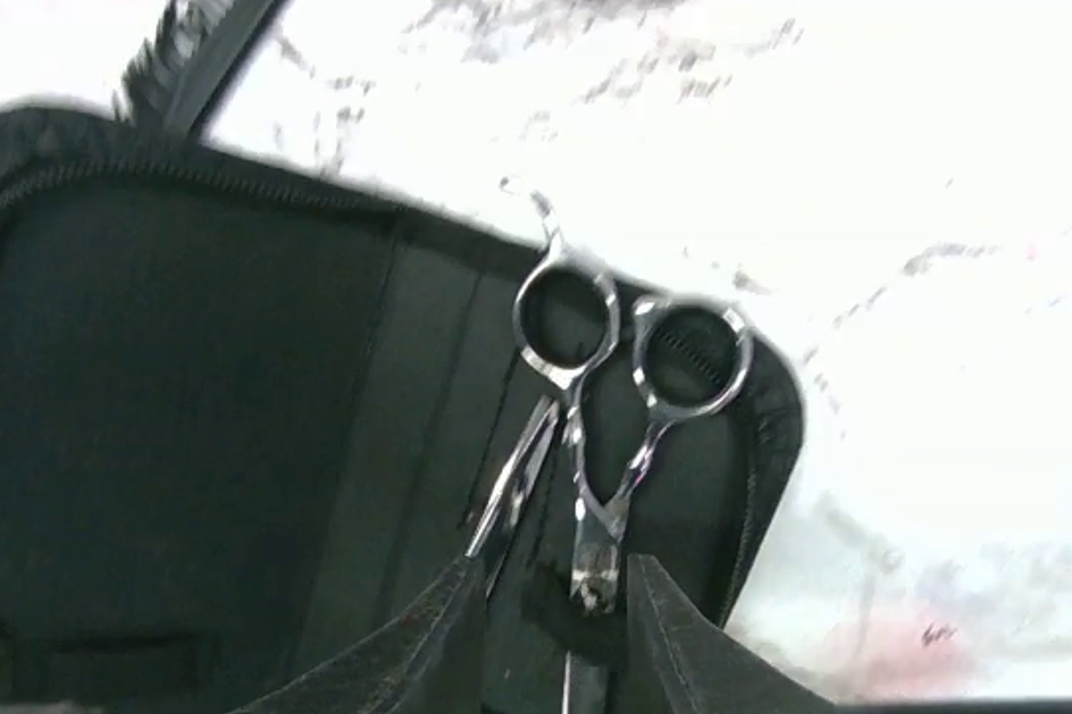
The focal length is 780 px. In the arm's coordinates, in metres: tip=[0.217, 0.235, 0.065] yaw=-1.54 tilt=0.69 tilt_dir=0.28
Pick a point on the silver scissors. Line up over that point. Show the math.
Silver scissors: at (602, 519)
Spot straight below the gripper: (598, 516)
Error right in the image ≈ 0.001 m
Error up in the image ≈ -0.001 m
Image right, in the arm's axes = (cos(yaw), sin(yaw)) = (cos(-1.54), sin(-1.54)) = (0.031, -1.000)
Image up, in the arm's axes = (-sin(yaw), cos(yaw)) = (1.000, 0.031)
Move = error right × image right + error up × image up = 0.001 × (0.031, -1.000) + (-0.001) × (1.000, 0.031) = (-0.001, -0.001) m
Goal = tip + move = (0.217, 0.235) + (-0.001, -0.001) = (0.216, 0.234) m
Length of the move = √((-0.001)² + (-0.001)²) = 0.001 m
Lined up before the move (within 0.02 m)? 0.001 < 0.02, so yes
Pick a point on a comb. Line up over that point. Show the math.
Comb: at (182, 72)
Spot straight below the gripper: (598, 516)
Error right in the image ≈ -0.103 m
Error up in the image ≈ 0.109 m
Image right, in the arm's axes = (cos(yaw), sin(yaw)) = (cos(-1.54), sin(-1.54)) = (0.031, -1.000)
Image up, in the arm's axes = (-sin(yaw), cos(yaw)) = (1.000, 0.031)
Move = error right × image right + error up × image up = -0.103 × (0.031, -1.000) + 0.109 × (1.000, 0.031) = (0.106, 0.106) m
Goal = tip + move = (0.217, 0.235) + (0.106, 0.106) = (0.323, 0.341) m
Length of the move = √(0.106² + 0.106²) = 0.150 m
Lined up before the move (within 0.02 m)? 0.150 ≥ 0.02, so no
